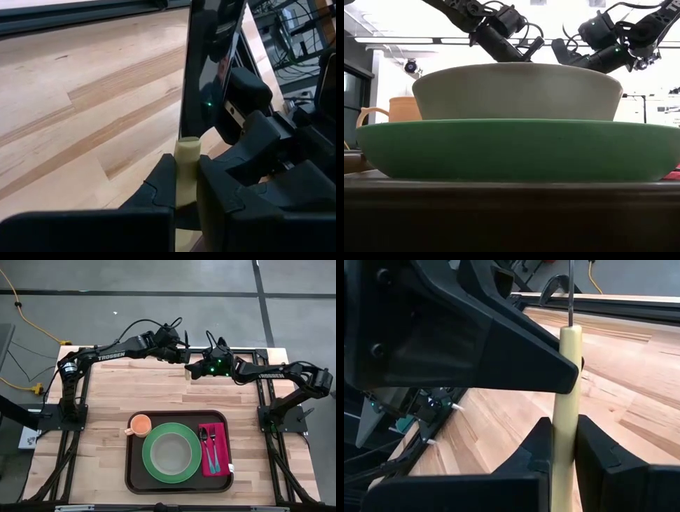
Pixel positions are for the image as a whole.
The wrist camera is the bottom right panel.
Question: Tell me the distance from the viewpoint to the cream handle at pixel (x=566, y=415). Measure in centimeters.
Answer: 8.7 centimeters

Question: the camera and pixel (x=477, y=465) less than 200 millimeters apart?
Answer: no

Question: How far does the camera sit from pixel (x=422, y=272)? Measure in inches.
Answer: 2.9 inches

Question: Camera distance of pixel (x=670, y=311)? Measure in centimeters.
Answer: 25.4 centimeters

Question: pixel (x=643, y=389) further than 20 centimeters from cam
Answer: yes

